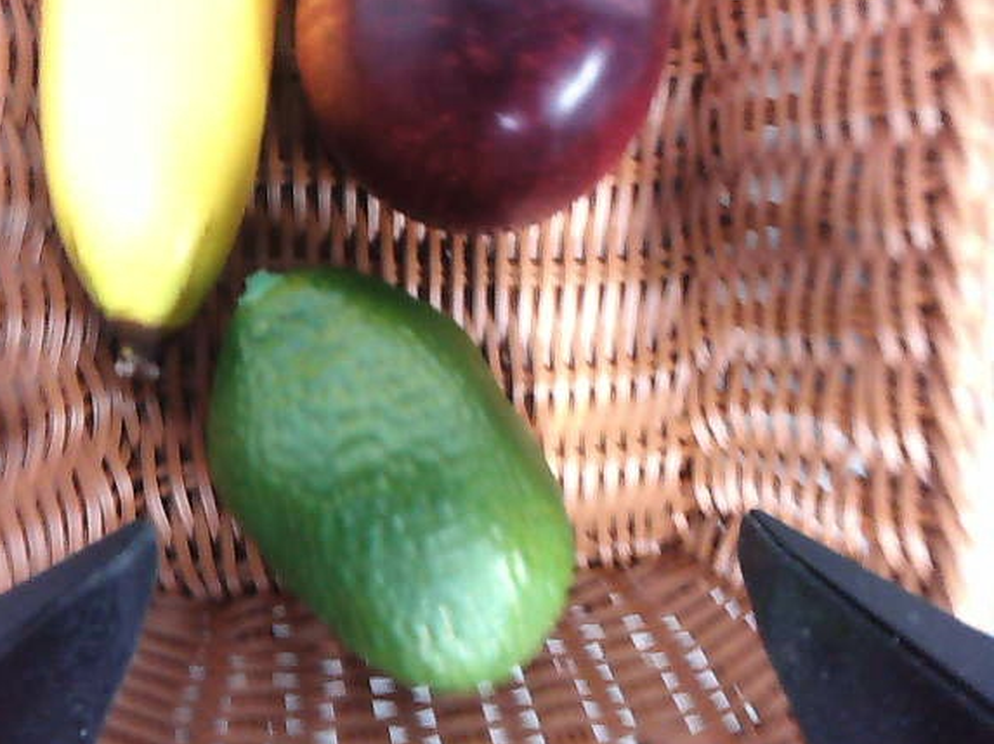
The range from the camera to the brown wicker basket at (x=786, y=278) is 16.7cm.
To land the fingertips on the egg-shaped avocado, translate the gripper 1.2cm left, 0.6cm up and 0.9cm forward.
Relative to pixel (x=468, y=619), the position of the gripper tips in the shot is higher.
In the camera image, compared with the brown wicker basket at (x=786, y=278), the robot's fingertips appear lower.
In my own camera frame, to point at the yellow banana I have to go up.
